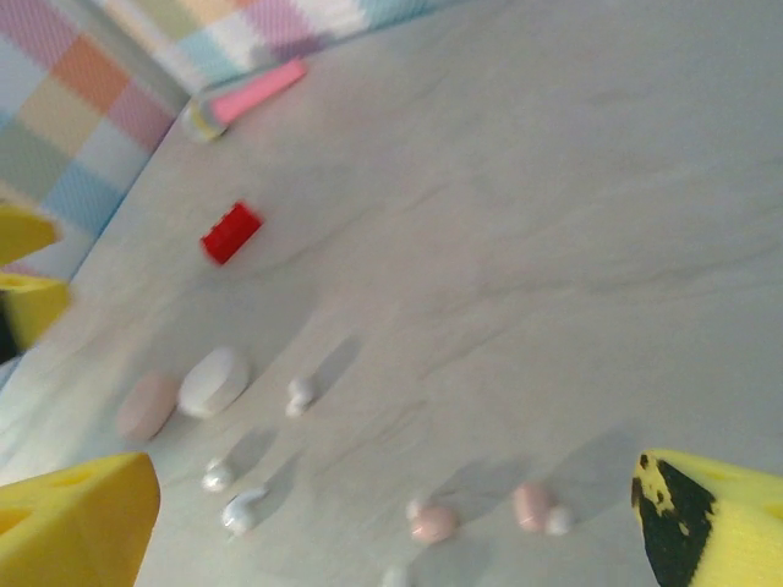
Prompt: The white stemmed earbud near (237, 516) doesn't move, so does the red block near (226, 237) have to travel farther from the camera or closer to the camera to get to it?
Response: Closer

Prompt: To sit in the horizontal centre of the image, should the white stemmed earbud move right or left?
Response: Right

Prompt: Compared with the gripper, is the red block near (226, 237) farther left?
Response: Yes

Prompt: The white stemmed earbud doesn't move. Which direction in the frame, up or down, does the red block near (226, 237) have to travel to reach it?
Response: Down

